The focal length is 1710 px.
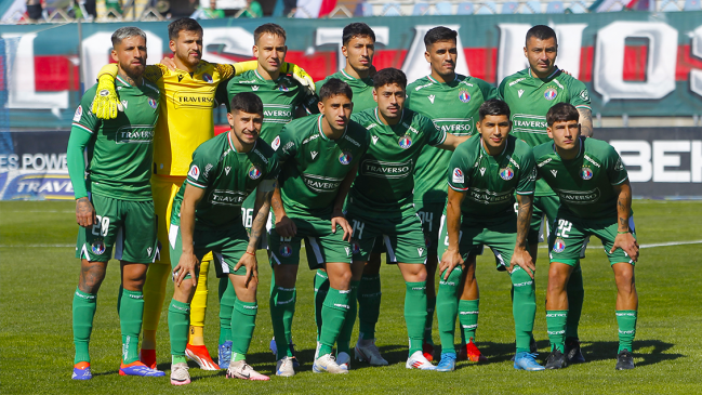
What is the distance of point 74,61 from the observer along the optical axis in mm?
51469

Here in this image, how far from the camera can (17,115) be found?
50.8m

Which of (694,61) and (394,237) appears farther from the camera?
(694,61)

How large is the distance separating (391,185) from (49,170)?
1323 inches

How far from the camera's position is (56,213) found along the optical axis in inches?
1658

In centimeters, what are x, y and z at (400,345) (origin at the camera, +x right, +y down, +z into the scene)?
(46, 138, 1589)

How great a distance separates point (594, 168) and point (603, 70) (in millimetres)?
34043

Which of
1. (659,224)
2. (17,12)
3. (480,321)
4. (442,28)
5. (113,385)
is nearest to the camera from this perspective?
(113,385)

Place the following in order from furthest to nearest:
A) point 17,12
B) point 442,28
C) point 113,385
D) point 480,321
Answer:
point 17,12
point 480,321
point 442,28
point 113,385

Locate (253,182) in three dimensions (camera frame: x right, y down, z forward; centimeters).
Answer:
(-73, -11, 1275)

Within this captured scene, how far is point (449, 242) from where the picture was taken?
44.6ft

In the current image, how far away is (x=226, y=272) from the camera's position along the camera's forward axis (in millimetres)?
12937

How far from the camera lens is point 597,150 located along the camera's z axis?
13266mm

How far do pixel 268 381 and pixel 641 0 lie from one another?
38336 mm

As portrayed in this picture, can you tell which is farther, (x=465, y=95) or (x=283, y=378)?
(x=465, y=95)

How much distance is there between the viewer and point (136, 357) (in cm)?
1330

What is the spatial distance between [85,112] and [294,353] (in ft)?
11.1

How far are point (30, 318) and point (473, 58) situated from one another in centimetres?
3093

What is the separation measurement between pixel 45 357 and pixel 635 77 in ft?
110

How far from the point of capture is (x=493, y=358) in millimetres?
14531

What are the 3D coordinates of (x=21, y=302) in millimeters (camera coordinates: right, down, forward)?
(-4005, 1274, 20734)

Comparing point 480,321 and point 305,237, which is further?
point 480,321

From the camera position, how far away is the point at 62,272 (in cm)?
2581
